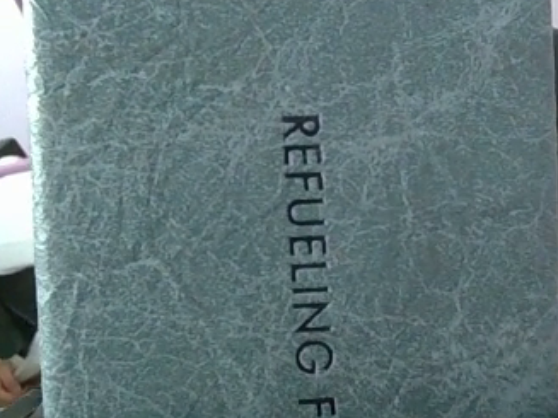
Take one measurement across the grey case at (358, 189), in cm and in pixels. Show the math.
Physical size ≈ 6.4 cm
Edge pixels: (38, 201), (555, 183)
Size in the image = √((555 - 38)² + (201 - 183)²) = 517 px
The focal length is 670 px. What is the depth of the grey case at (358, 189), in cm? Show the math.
Depth = focal length × physical size / size in the image = 670 × 6.4 / 517 = 8.3 cm
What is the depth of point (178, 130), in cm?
8.1
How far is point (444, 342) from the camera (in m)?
0.083
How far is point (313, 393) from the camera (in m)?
0.081
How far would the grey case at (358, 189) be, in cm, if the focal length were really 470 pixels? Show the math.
Depth = focal length × physical size / size in the image = 470 × 6.4 / 517 = 5.8 cm
